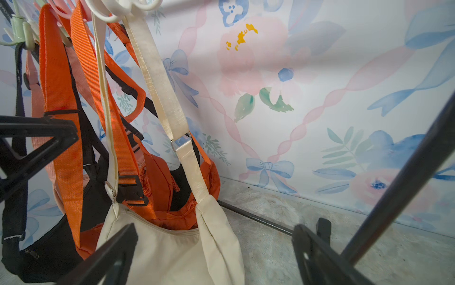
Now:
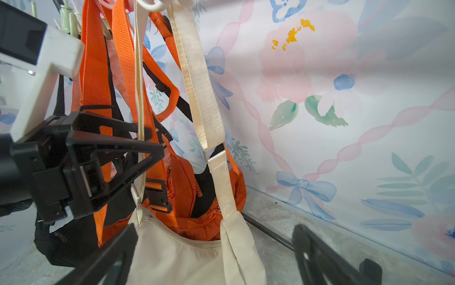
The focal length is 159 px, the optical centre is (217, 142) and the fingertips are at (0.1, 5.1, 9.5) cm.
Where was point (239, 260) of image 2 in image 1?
[215, 237]
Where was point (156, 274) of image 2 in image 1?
[138, 262]
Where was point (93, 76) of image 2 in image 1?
[55, 82]
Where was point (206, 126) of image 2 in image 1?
[169, 119]
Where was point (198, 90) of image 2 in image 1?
[159, 88]
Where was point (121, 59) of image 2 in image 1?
[83, 65]
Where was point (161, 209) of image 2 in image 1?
[137, 203]
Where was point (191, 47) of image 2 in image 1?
[147, 51]
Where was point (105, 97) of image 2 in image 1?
[70, 102]
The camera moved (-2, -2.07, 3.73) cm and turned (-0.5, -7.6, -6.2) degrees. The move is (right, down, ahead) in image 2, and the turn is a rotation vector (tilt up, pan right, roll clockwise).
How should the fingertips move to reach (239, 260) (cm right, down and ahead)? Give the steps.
Same point in image 1: (215, 237)
Lens distortion: small
Without the rotation = (215, 237) rotated by (0.5, 7.6, 6.2) degrees = (226, 236)
Shift in y = 236 - 260 = -24 px
Pixels from centre = 236 - 142 = 94 px
Depth = (focal length * move down - pixels from centre * move ahead) / shift = (159 * (-2.07) - 94 * 3.73) / (-24) = (-329.13 - 350.62) / (-24) = -679.75 / (-24) = 28.3 cm
Right of the camera ~ 4.0 cm
Down from the camera ~ 19.6 cm
From the fingertips = (right, down, depth) - fingertips = (4.0, 19.6, 28.3) - (0.1, 5.1, 9.5) = (3.9, 14.5, 18.8) cm
Between the fingers? no
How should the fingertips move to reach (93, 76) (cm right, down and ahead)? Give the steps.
Same point in image 1: (55, 82)
Lens distortion: small
Without the rotation = (55, 82) rotated by (0.5, 7.6, 6.2) degrees = (99, 73)
Shift in x = 99 - 93 = 6 px, too small to triangulate
Estimated depth ~ 22.4 cm
Right of the camera ~ -17.5 cm
Down from the camera ~ -8.7 cm
From the fingertips = (right, down, depth) - fingertips = (-17.5, -8.7, 22.4) - (0.1, 5.1, 9.5) = (-17.6, -13.8, 12.9) cm
Between the fingers? no
